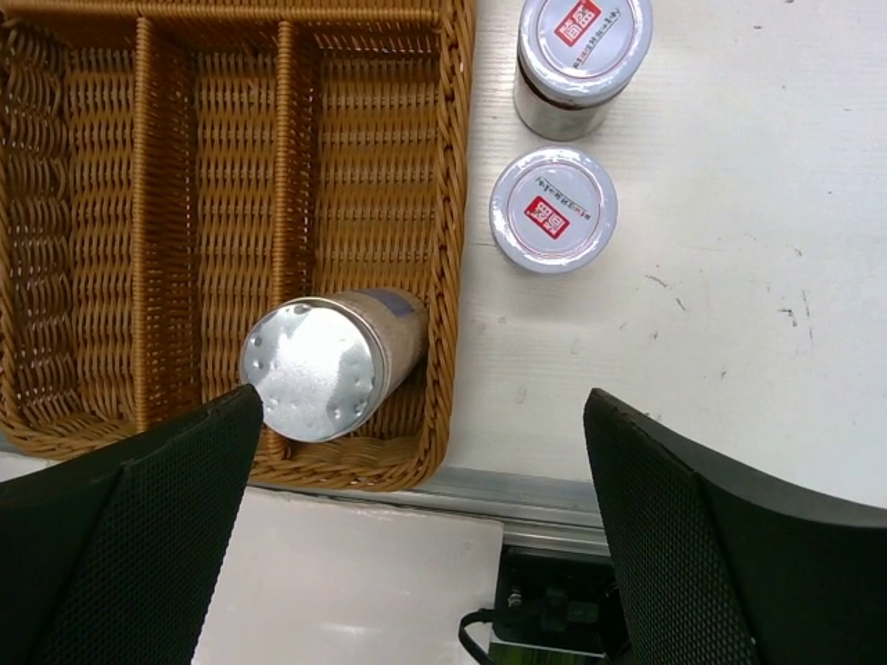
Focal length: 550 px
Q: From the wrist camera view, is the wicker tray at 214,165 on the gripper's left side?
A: Yes.
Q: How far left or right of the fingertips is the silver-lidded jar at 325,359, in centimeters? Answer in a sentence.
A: To line the gripper up with the silver-lidded jar at 325,359, it needs to move 4.1 cm to the left.
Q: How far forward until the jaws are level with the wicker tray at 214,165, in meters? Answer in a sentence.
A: Depth-wise, along the approach, the wicker tray at 214,165 lies in front of the fingers by 0.237 m.
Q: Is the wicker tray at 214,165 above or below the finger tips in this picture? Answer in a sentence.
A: The wicker tray at 214,165 appears above the finger tips in the picture.
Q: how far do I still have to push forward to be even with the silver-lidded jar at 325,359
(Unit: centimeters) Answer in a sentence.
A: Along the tool axis, the silver-lidded jar at 325,359 sits beyond the tool tip by 4.7 cm.
